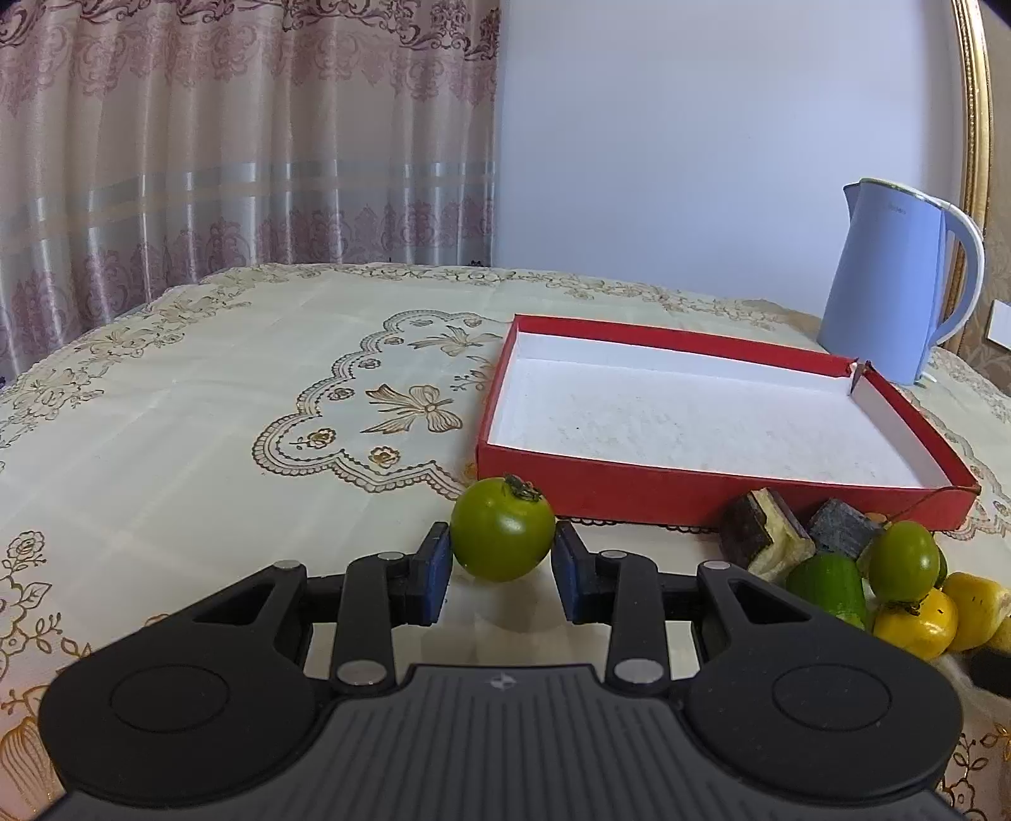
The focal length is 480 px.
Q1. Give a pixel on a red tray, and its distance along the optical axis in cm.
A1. (x=639, y=486), 20 cm

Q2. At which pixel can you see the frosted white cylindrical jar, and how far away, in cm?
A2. The camera can't see the frosted white cylindrical jar from here.

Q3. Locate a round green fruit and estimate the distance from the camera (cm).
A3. (x=503, y=529), 14 cm

